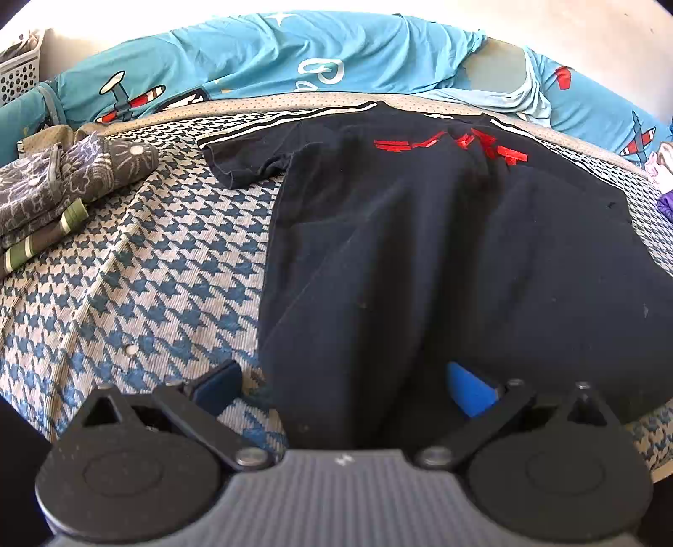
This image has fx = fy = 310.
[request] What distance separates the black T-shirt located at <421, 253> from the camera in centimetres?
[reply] ~17.3 cm
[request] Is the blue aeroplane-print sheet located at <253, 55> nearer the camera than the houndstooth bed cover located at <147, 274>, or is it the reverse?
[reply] the houndstooth bed cover
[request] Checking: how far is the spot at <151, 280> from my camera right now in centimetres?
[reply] ~18.5 cm
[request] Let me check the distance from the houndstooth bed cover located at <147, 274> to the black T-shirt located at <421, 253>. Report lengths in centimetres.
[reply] ~18.2 cm
